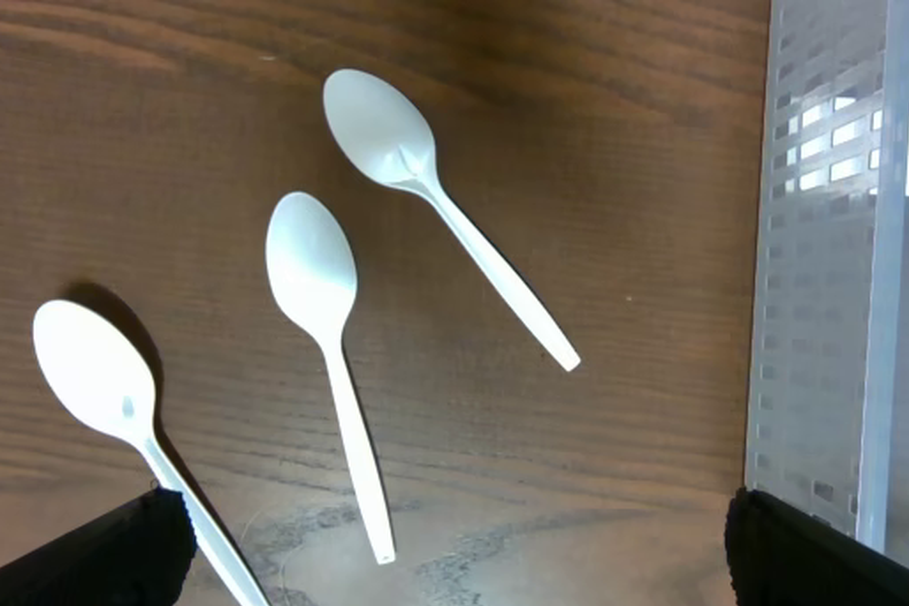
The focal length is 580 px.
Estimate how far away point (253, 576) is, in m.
0.253
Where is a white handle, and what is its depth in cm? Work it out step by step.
Position in the image: (354, 435)
Edge pixels: (332, 345), (387, 562)
Size in the image = sqrt((387 - 332)**2 + (562 - 345)**2) = 224 px
True size ~ 10.1 cm
Distance = focal length * true size / size in the image = 580 * 10.1 / 224 = 26.2 cm
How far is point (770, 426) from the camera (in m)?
0.260
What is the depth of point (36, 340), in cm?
23.5
